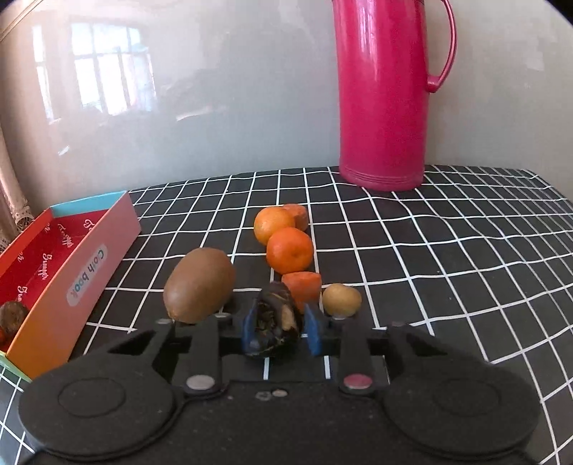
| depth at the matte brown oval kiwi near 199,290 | 171 millimeters |
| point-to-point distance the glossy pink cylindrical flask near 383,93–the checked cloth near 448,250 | 200 millimeters |
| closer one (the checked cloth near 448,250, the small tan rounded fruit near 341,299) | The small tan rounded fruit |
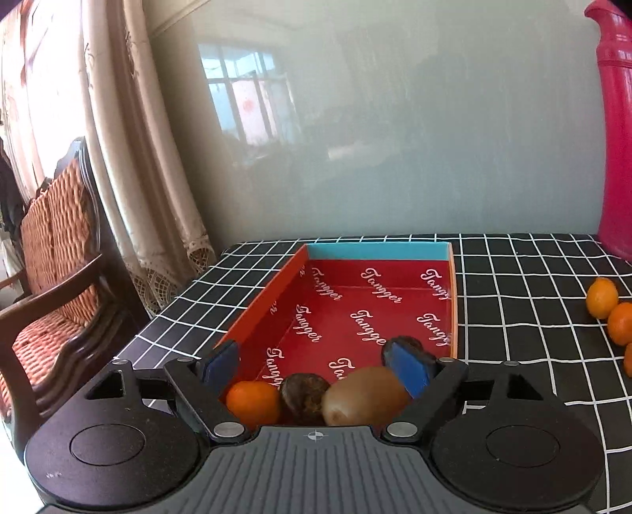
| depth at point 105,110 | 408 millimeters |
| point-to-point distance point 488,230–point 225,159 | 498 millimeters |
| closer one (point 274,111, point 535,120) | Point 535,120 |
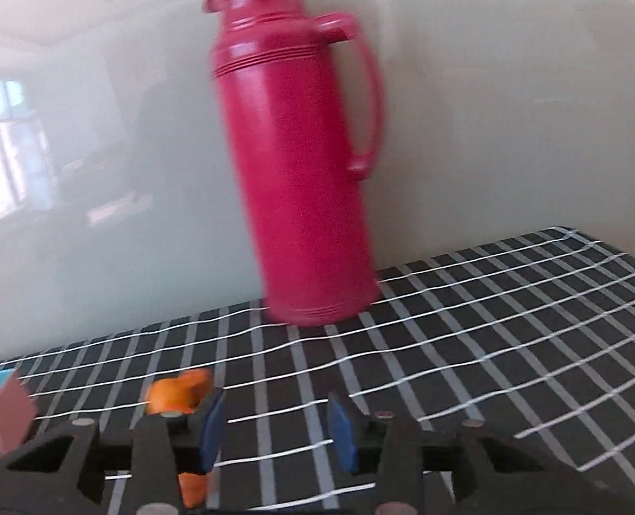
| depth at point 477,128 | 503 millimeters |
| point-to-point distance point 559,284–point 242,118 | 387 millimeters |
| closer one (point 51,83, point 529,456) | Point 529,456 |
